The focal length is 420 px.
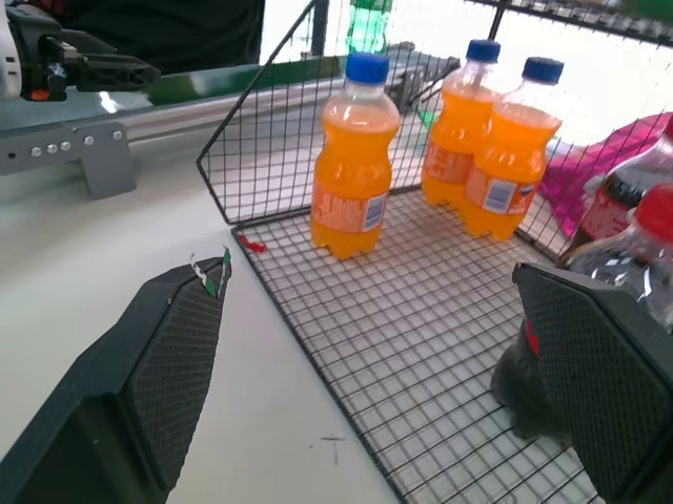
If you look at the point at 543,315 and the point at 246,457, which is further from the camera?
the point at 246,457

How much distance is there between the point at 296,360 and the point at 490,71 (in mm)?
297

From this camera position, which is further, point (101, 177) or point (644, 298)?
point (101, 177)

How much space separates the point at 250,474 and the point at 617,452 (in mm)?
186

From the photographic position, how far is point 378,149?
29.1cm

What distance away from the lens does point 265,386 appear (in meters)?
0.246

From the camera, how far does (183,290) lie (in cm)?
7.5

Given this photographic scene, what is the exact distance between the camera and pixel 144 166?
1.435ft

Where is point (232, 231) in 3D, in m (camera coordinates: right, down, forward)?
(-0.086, -0.017, 0.356)

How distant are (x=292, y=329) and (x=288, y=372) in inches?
1.27

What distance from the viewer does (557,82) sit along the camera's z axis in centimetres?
30.7

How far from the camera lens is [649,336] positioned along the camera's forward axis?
0.211ft

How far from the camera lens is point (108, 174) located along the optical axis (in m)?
0.379

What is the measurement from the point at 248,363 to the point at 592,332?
0.217 m

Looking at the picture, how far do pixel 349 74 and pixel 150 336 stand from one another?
9.82 inches

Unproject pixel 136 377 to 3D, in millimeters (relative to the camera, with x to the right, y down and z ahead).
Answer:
(-28, 18, 58)

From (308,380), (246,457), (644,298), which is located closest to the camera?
(644,298)

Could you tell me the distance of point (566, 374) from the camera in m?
0.079

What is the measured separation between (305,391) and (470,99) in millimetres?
279

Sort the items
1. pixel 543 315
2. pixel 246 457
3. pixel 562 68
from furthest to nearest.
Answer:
pixel 562 68 > pixel 246 457 > pixel 543 315

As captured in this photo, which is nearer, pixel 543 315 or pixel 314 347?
pixel 543 315

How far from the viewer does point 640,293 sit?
6.90 inches

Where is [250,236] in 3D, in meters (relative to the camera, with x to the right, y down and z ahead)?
(-0.071, -0.013, 0.359)
